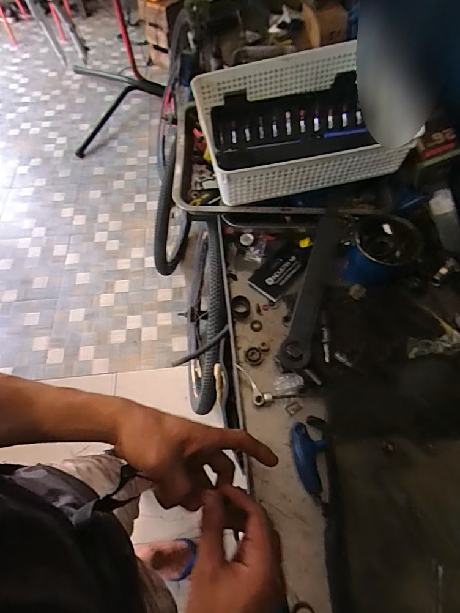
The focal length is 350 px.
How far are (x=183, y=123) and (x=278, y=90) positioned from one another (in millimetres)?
192

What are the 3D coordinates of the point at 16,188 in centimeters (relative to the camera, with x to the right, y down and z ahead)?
(-125.2, -69.3, 203.1)

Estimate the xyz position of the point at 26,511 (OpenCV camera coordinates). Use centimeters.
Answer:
(-17.9, 18.0, 30.5)

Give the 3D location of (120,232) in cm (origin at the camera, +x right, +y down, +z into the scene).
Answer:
(-59.6, -40.0, 188.4)

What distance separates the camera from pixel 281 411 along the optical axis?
19.88 inches

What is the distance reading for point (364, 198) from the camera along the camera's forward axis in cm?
64.2

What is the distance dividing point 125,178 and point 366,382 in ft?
6.376

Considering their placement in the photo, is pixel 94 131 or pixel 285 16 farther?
pixel 94 131

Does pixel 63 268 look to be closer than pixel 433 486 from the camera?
No

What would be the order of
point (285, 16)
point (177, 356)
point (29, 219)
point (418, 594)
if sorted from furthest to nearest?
point (29, 219) > point (177, 356) > point (285, 16) > point (418, 594)

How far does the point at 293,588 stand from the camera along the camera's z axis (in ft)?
1.305

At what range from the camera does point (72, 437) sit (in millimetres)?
357

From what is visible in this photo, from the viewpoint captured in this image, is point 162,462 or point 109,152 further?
point 109,152

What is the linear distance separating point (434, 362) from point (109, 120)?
8.172ft

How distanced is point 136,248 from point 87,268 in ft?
0.858

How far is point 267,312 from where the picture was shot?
1.944 ft

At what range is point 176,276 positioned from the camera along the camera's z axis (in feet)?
5.489

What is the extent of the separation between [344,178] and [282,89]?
0.236 meters

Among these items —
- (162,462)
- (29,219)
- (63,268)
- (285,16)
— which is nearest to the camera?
(162,462)

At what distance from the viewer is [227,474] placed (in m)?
0.381

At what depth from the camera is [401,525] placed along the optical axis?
42.1 centimetres

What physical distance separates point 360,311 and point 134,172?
1.910m

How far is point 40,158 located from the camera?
216.2 cm
